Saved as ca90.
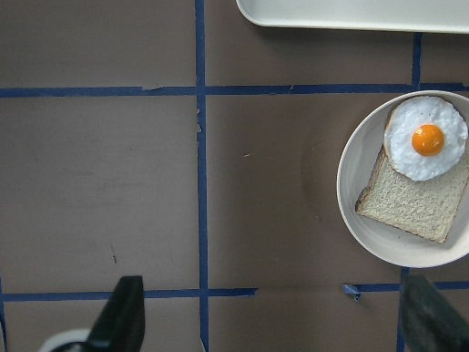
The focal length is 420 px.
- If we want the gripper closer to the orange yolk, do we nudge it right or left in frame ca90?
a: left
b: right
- b
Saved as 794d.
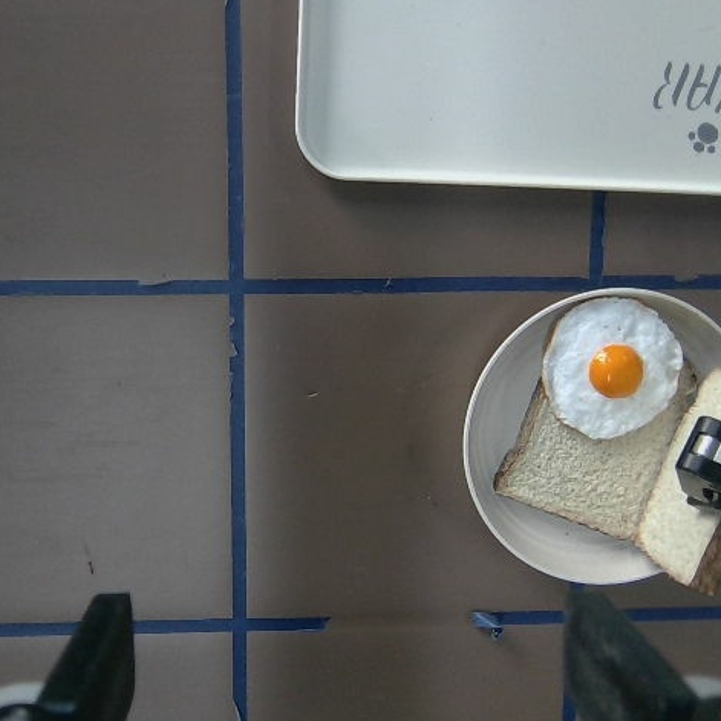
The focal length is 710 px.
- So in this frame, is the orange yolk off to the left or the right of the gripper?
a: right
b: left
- a
